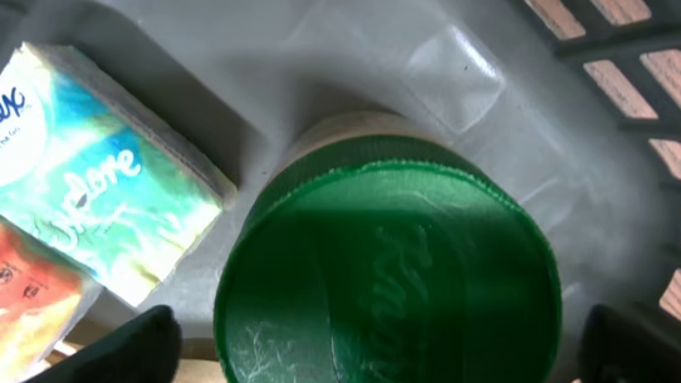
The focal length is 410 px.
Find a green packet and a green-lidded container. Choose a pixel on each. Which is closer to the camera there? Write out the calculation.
Green packet: at (72, 160), depth ≈ 11.9 cm
Green-lidded container: at (390, 307), depth ≈ 7.4 cm
Compare the depths: 7.4 < 11.9
Closer to the camera: green-lidded container
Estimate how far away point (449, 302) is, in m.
0.074
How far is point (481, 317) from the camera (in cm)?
7.4
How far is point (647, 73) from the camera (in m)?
0.108
